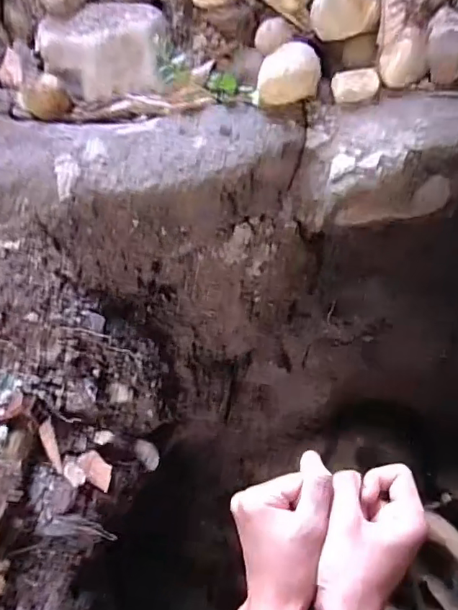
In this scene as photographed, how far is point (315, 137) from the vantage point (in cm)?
61.9

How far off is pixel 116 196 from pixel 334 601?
465mm

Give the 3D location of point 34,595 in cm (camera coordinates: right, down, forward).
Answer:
(-22.5, 33.5, 56.6)

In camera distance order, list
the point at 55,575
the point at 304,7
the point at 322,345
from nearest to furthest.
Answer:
the point at 55,575 → the point at 304,7 → the point at 322,345

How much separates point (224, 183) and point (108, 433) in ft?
1.12

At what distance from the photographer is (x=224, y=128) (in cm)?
62.3

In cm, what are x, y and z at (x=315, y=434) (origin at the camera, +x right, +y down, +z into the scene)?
(19.0, 28.3, 108.6)

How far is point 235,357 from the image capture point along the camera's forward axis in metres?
0.85

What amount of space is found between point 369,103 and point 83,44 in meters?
0.35

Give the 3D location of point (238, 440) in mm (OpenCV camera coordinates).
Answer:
(21, 283, 1039)

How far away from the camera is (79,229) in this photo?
24.20 inches

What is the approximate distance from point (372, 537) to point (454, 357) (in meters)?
0.74

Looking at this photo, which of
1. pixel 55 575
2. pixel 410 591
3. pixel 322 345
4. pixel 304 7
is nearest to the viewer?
pixel 55 575

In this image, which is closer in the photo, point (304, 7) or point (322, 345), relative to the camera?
point (304, 7)

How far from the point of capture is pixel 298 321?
0.94 meters

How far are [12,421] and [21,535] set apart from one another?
0.431 ft

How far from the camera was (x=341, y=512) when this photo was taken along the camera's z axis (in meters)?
0.35

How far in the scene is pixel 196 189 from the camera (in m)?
0.60

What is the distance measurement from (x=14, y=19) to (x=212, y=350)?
1.632ft

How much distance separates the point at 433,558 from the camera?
1094 mm

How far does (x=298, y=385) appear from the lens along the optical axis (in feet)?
3.39

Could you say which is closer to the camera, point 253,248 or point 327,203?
point 327,203
